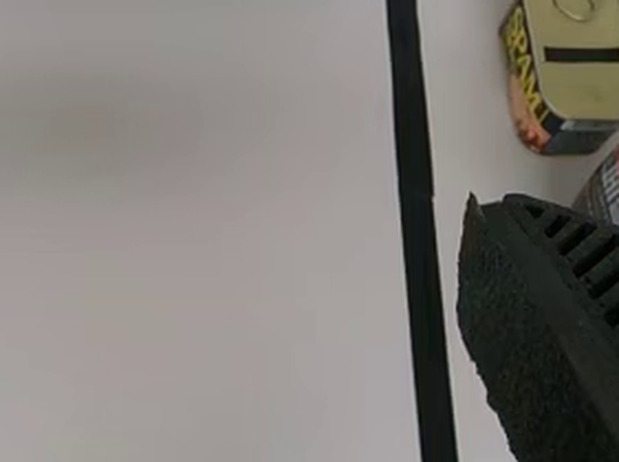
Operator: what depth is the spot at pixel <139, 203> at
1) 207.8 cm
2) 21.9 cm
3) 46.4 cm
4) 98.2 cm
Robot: 3
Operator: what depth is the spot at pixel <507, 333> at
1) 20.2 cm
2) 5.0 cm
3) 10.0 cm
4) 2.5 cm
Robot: 3
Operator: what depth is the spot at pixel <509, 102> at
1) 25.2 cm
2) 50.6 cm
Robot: 2
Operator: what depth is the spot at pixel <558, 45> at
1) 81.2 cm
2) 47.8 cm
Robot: 2
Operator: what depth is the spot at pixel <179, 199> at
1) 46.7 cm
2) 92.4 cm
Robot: 1
